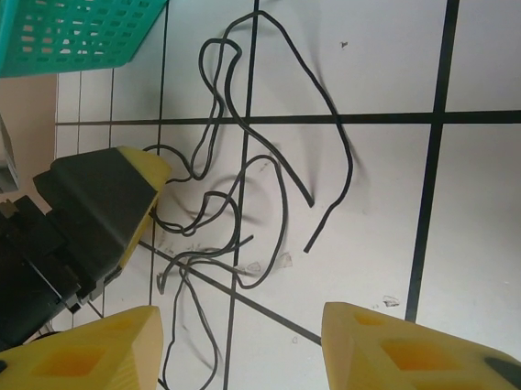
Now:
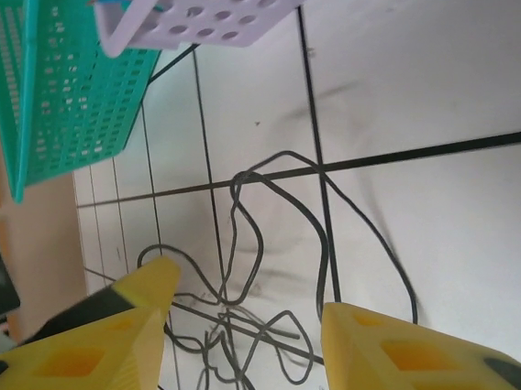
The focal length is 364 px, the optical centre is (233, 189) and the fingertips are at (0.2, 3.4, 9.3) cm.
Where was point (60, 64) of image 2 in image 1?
out of view
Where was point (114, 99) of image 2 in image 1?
out of view
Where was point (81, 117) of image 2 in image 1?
[84, 10]
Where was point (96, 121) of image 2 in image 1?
[103, 21]
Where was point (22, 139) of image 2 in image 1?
[3, 20]
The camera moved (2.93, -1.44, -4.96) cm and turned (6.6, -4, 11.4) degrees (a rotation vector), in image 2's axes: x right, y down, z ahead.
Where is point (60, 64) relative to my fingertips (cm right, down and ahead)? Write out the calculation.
Match in image 1: out of view, so can't triangulate
Depth by eye ≈ 23.2 cm
Right of the camera ≈ -11.1 cm
Down from the camera ≈ -8.1 cm
From the fingertips = (right, down, depth) - fingertips = (-11.1, -8.1, 23.2) - (0.2, 3.4, 9.3) = (-11.3, -11.5, 13.9) cm
Would closing now pinch that exact spot? no
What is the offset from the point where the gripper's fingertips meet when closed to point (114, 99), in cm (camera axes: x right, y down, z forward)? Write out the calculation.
Match in image 1: out of view, so can't triangulate
Depth by eye ≈ 30.2 cm
Right of the camera ≈ -10.0 cm
Down from the camera ≈ -7.6 cm
From the fingertips = (right, down, depth) - fingertips = (-10.0, -7.6, 30.2) - (0.2, 3.4, 9.3) = (-10.2, -11.0, 20.9) cm
Would closing now pinch that exact spot? no
